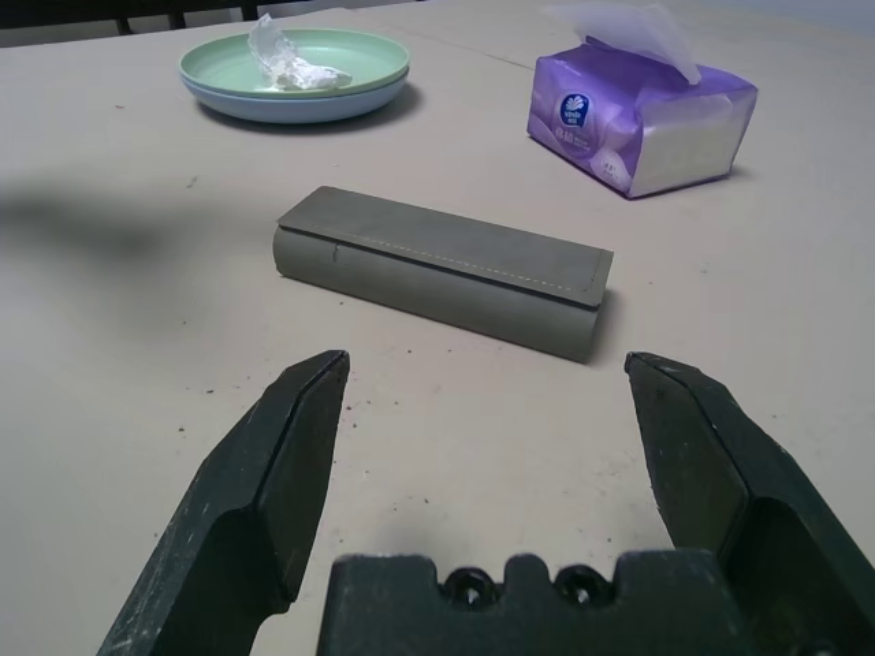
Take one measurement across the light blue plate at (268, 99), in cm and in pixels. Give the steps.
True span ≈ 14.8 cm
Edges: (199, 100), (391, 98)
Span in the image = √((391 - 199)² + (100 - 98)²) = 192 px
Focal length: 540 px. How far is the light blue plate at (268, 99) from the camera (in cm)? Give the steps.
Distance from the camera = focal length × true span / span in the image = 540 × 14.8 / 192 = 41.6 cm
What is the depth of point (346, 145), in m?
0.383
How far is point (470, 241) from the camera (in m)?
0.241
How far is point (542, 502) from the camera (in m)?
0.169
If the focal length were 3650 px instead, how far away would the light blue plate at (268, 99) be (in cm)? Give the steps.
Distance from the camera = focal length × true span / span in the image = 3650 × 14.8 / 192 = 281.4 cm
